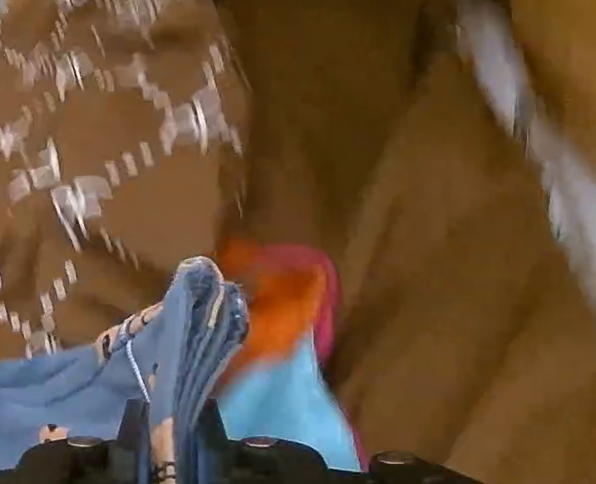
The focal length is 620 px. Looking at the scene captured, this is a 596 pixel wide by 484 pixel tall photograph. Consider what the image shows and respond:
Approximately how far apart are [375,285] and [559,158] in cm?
15.5

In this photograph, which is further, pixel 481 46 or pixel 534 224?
pixel 481 46

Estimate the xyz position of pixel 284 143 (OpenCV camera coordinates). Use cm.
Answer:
(-0.5, -4.3, 26.8)

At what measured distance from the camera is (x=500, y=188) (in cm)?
21.9

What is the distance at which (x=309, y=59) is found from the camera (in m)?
0.311

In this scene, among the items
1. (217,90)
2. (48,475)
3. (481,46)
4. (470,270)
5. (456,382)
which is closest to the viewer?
(48,475)

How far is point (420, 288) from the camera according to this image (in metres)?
0.192

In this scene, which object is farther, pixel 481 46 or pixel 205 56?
pixel 481 46

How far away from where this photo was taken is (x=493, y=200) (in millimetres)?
214

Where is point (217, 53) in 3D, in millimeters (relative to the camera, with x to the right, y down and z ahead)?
(-35, -86, 272)

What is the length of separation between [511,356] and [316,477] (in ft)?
0.300

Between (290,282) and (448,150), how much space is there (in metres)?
0.082

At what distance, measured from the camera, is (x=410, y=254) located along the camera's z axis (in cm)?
20.0

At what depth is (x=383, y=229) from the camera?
0.203 m

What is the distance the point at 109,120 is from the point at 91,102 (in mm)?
22

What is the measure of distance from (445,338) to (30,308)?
0.527 feet

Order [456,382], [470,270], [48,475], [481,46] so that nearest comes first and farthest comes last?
[48,475]
[456,382]
[470,270]
[481,46]

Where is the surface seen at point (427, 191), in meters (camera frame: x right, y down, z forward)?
(0.045, -0.017, 0.212)

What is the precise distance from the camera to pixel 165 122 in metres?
0.255

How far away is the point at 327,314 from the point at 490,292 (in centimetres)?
5.2

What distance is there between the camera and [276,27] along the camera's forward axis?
0.322 meters

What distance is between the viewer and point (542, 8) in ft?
1.061

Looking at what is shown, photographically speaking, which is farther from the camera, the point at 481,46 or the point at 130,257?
the point at 481,46
